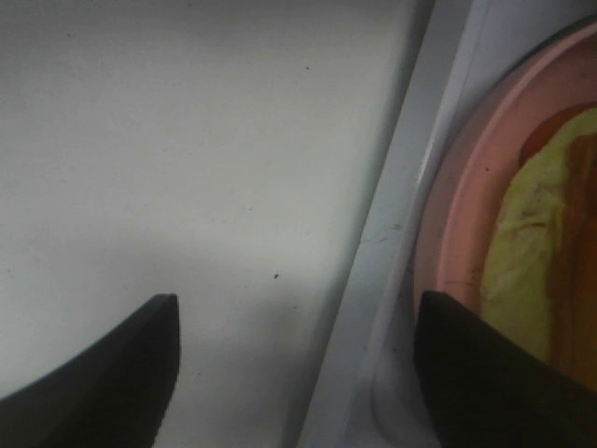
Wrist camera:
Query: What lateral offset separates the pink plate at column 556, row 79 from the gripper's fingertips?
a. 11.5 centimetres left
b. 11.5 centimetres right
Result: b
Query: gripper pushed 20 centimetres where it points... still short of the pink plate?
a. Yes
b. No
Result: b
